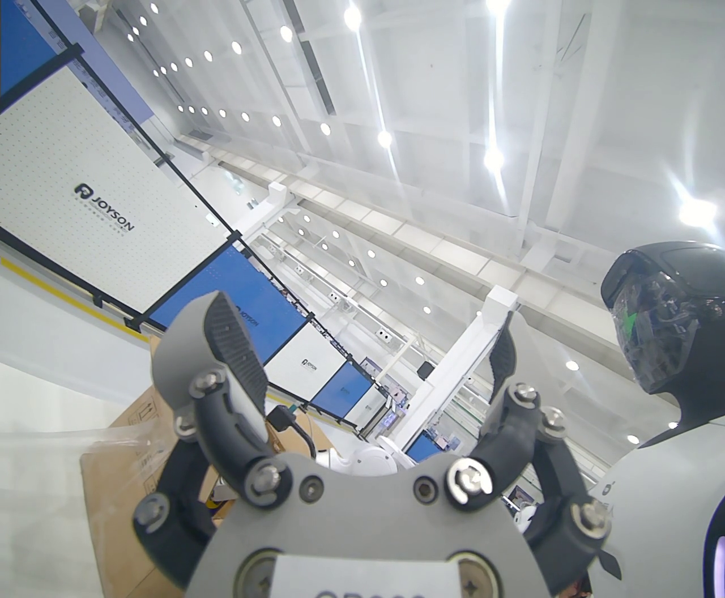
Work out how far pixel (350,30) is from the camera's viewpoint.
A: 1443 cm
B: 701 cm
B

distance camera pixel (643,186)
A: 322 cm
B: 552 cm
B

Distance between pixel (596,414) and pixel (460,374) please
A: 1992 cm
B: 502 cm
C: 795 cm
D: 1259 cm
B

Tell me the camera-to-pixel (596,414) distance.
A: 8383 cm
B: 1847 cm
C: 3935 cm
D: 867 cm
D

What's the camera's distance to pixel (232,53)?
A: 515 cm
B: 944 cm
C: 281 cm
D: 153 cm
B

